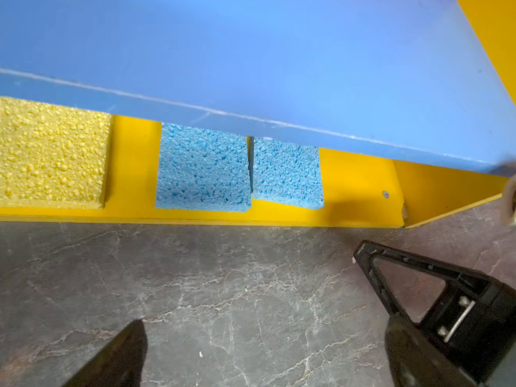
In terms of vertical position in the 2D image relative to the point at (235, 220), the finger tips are further down.
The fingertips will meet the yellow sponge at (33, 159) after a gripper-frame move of 15.4cm to the left, 2.1cm up and 9.9cm forward.
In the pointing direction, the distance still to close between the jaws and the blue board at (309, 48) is 9.9cm.
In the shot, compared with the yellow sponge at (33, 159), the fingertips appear lower.
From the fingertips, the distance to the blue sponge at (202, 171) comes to 14.7cm.
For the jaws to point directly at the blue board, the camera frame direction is up.
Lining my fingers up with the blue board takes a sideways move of 2.4cm to the right.
